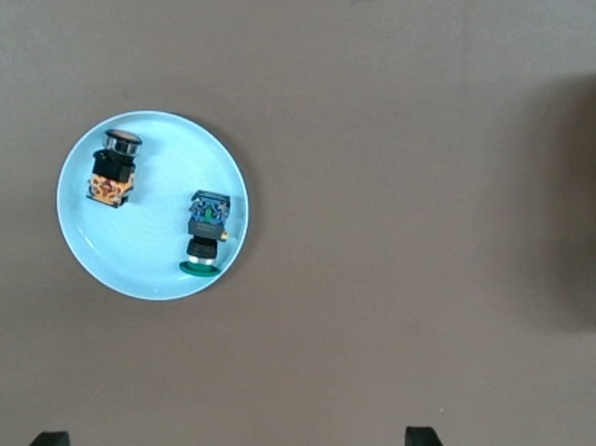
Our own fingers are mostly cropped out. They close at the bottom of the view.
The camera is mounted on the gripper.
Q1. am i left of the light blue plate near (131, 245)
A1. no

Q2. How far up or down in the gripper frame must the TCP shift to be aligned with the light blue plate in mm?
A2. On the wrist cam picture, the light blue plate is away from where the fingers aim, vertically, by 8 mm up.

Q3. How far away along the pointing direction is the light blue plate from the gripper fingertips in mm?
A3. The axial distance from the jaws to the light blue plate is 400 mm.

